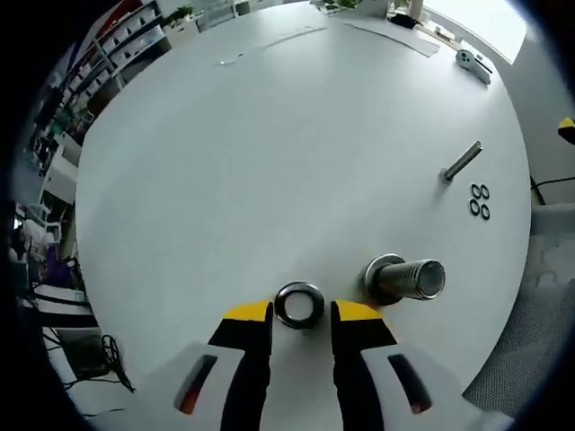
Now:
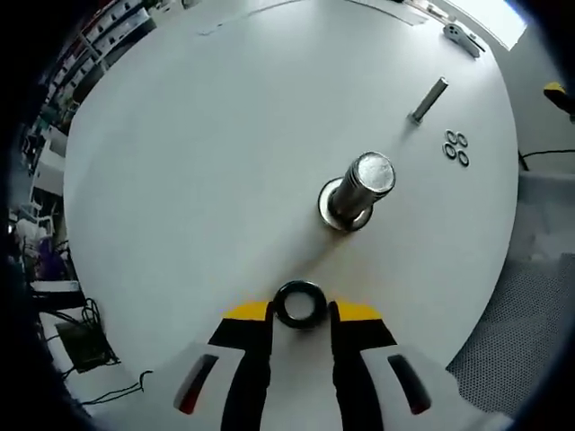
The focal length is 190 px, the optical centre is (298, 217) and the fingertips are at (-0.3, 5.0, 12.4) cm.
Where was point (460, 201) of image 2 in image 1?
[480, 253]
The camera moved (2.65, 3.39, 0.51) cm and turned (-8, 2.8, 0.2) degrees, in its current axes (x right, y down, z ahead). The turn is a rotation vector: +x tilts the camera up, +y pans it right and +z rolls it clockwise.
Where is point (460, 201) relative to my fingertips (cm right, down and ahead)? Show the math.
In image 1: (480, 253)
Lens distortion: too large to triangulate
Depth ≈ 13.2 cm
Right of the camera ≈ 15.4 cm
Down from the camera ≈ -1.5 cm
From the fingertips = (right, down, depth) - fingertips = (15.4, -1.5, 13.2) - (-0.3, 5.0, 12.4) = (15.7, -6.5, 0.8) cm
Between the fingers? no
